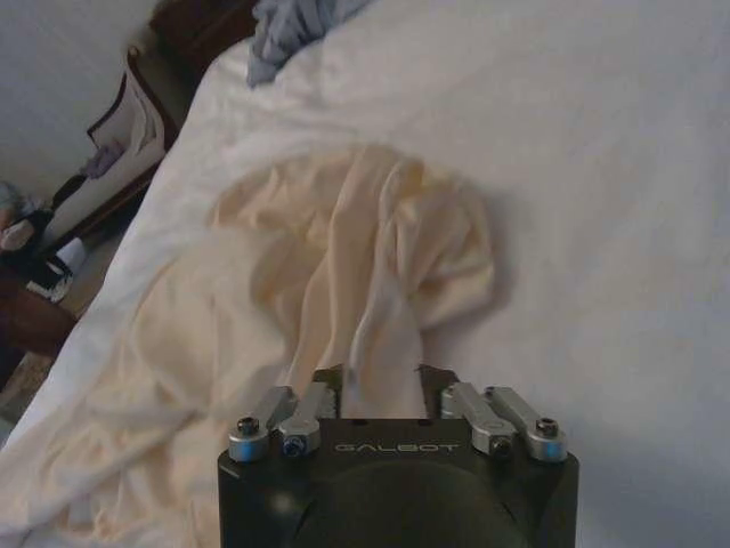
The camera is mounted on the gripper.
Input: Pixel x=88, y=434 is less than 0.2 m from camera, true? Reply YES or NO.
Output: NO
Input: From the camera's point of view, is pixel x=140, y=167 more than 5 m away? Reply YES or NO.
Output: NO
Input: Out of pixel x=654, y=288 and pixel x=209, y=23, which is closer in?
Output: pixel x=654, y=288
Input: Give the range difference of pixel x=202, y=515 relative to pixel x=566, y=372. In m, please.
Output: 0.054 m
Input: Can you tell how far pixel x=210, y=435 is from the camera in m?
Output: 0.280 m
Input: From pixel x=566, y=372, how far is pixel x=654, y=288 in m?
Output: 0.063 m
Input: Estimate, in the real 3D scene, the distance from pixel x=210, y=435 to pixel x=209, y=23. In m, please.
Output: 2.936 m
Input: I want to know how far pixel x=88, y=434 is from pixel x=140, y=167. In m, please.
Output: 2.997 m
